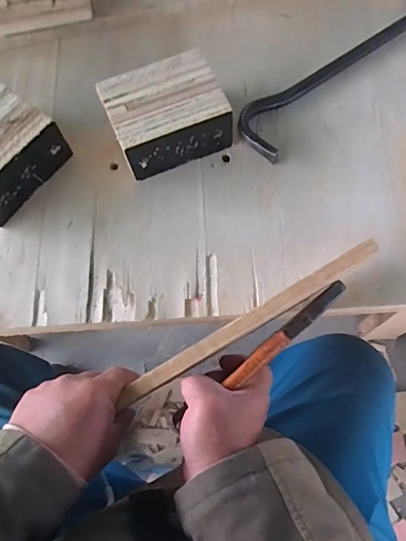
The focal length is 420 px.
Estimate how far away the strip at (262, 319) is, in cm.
37.2
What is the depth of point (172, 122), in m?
0.436
